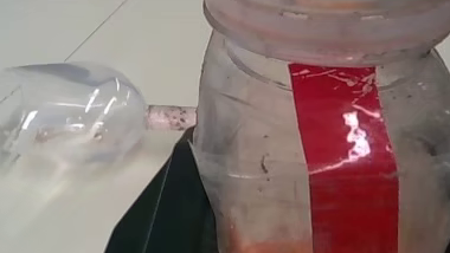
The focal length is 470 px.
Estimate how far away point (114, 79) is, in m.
0.294
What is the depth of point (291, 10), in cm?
5.7
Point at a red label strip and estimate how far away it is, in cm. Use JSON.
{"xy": [341, 127], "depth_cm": 5.8}
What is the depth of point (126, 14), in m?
0.504
